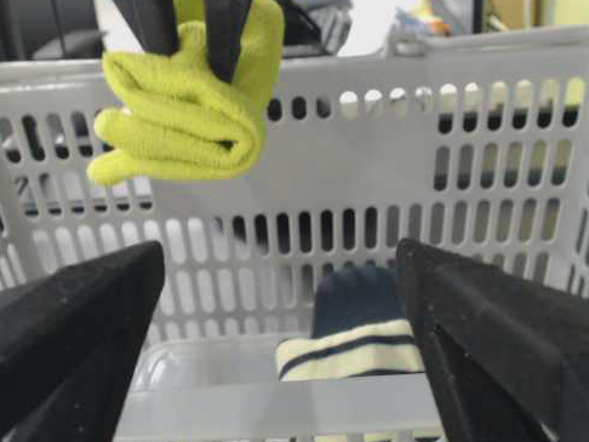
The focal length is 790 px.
- farther of the spot at (182, 430) and the spot at (576, 372): The spot at (182, 430)
- the spot at (430, 373) z distance from camera: 13.6 centimetres
- the spot at (78, 374) camera distance: 12.5 centimetres
